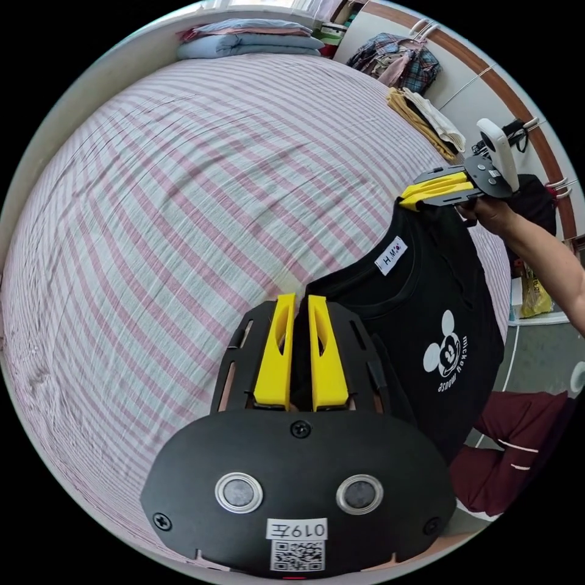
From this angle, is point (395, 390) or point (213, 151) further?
point (395, 390)

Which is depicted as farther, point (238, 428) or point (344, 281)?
point (344, 281)

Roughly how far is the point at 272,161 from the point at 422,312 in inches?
12.74

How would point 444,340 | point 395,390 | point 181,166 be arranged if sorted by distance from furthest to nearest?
point 444,340, point 395,390, point 181,166

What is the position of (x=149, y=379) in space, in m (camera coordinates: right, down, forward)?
(-0.177, 0.101, 0.149)

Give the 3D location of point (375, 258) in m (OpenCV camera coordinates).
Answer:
(0.111, -0.053, 0.219)

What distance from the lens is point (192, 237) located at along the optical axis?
0.568ft

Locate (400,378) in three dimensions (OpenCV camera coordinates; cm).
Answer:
(16.1, 12.4, 21.7)

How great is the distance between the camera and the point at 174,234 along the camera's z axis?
16.7 centimetres

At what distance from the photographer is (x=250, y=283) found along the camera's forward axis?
0.19m

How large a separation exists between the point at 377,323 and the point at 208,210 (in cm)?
25.7

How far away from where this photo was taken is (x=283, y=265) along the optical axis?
196 mm

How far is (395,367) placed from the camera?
214 millimetres

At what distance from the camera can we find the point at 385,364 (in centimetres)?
20.8

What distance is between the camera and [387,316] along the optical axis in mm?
213

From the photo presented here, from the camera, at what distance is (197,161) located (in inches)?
6.69

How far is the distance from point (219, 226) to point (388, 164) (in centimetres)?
34.3

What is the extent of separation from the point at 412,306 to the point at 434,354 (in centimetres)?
11.3

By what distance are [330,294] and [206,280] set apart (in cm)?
14.3

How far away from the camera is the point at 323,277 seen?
0.663 feet

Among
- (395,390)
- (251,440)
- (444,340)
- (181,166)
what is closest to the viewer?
(251,440)

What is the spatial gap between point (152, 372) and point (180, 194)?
22.4 cm

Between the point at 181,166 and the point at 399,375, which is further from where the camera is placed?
the point at 399,375
